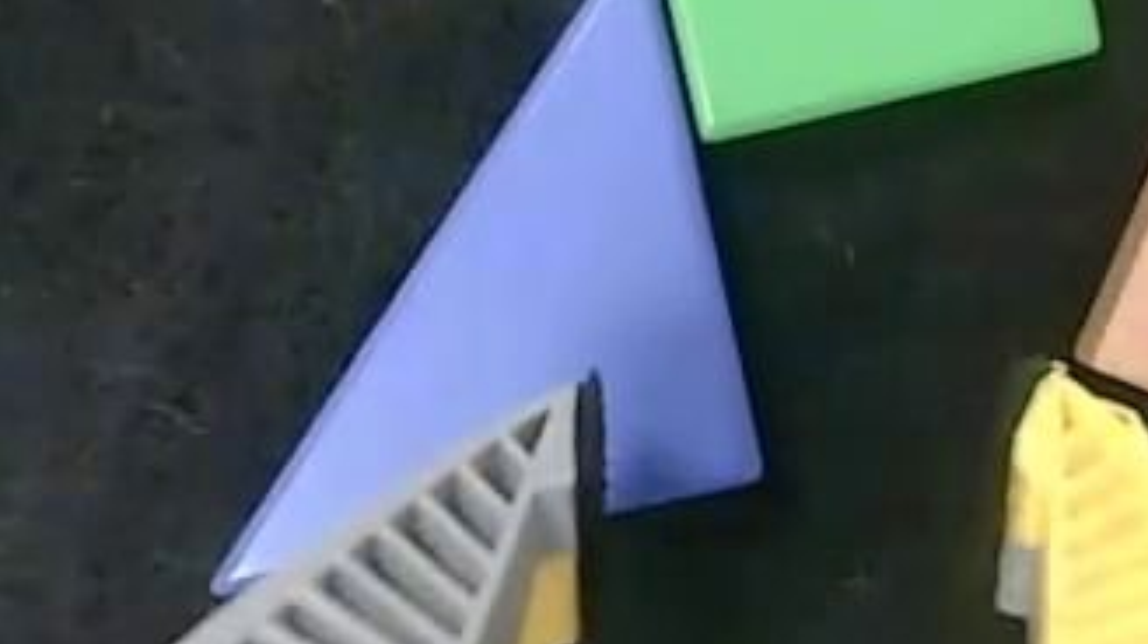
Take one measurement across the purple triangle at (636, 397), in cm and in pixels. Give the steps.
True span: about 3.4 cm
Opposite edges: (417, 256), (758, 476)
Span in the image = sqrt((758 - 417)^2 + (476 - 256)^2) = 406 px
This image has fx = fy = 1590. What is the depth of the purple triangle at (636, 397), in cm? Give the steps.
Distance = focal length * true span / span in the image = 1590 * 3.4 / 406 = 13.3 cm
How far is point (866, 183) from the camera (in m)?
0.14
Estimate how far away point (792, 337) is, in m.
0.14
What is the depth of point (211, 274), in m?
0.14
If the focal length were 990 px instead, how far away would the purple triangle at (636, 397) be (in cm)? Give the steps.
Distance = focal length * true span / span in the image = 990 * 3.4 / 406 = 8.3 cm
